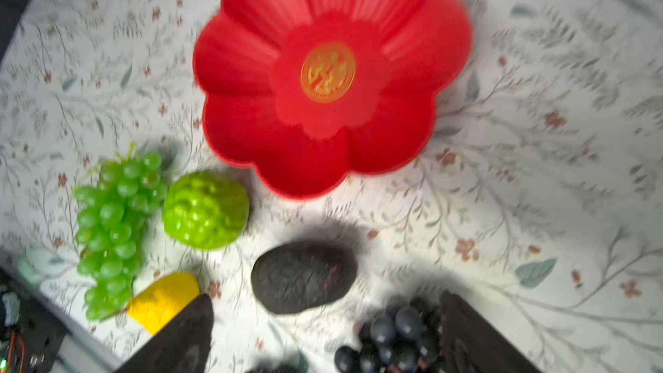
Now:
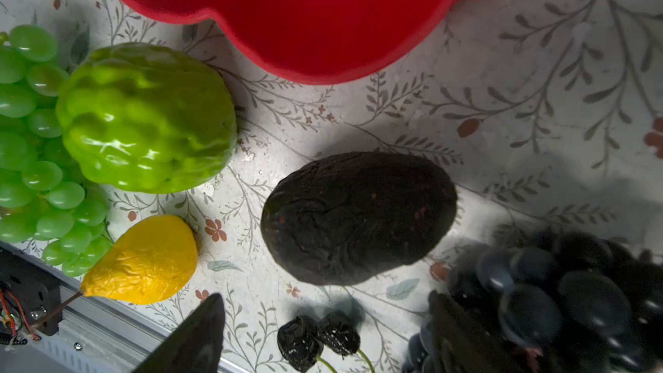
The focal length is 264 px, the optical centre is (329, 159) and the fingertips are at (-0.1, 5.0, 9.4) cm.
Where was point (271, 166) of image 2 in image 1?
[262, 245]
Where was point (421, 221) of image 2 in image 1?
[334, 274]
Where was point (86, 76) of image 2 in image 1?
[188, 183]
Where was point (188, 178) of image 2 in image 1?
[217, 241]
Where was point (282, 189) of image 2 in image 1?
[266, 254]
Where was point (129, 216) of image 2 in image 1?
[154, 274]
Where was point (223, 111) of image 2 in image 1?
[244, 208]
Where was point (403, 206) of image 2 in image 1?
[325, 264]
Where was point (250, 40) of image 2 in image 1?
[268, 176]
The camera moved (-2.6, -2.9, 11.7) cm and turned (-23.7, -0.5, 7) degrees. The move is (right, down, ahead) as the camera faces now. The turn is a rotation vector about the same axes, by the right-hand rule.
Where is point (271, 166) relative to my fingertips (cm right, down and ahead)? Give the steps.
In image 1: (262, 245)
Lens distortion: small, but non-square pixels can throw off triangulation
Estimated depth ≈ 16.8 cm
Right of the camera = (x - centre x) · depth / focal length = (271 - 329) · 16.8 / 264 = -3.7 cm
Down from the camera = (y - centre y) · depth / focal length = (166 - 159) · 16.8 / 264 = 0.4 cm
From the fingertips = (right, down, depth) - fingertips = (-3.7, 0.4, 16.8) - (-0.1, 5.0, 9.4) = (-3.6, -4.6, 7.4) cm
Between the fingers? no
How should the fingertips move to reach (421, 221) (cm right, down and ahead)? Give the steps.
In image 1: (334, 274)
Lens distortion: small
With the camera's turn undone = (334, 274) rotated by (23.7, 0.5, -7) degrees = (342, 157)
Disparity in x = 342 - 421 = -79 px
Pixels from centre = 342 - 329 = 13 px
Depth = (focal length · move right - pixels from centre · move ahead) / disparity = (264 · (-2.6) - 13 · 11.7) / (-79) = (-686.4 - 152.1) / (-79) = -838.5 / (-79) = 10.6 cm
Right of the camera = (x - centre x) · depth / focal length = (421 - 329) · 10.6 / 264 = 3.7 cm
Down from the camera = (y - centre y) · depth / focal length = (221 - 159) · 10.6 / 264 = 2.5 cm
From the fingertips = (right, down, depth) - fingertips = (3.7, 2.5, 10.6) - (-0.1, 5.0, 9.4) = (3.8, -2.5, 1.2) cm
Between the fingers? no
